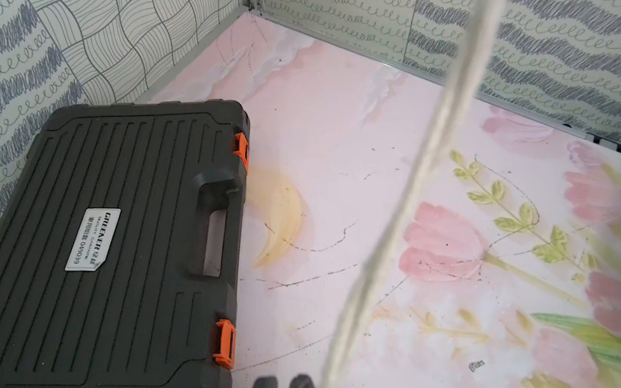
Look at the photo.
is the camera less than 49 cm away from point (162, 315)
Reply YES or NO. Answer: YES
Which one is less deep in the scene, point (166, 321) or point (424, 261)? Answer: point (166, 321)
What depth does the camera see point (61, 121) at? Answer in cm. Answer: 47.1 cm
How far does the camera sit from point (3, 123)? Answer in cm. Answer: 44.7 cm
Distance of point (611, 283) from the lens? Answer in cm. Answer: 44.9 cm
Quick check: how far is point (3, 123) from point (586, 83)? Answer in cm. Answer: 81.4 cm
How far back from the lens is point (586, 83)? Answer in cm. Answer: 57.9 cm
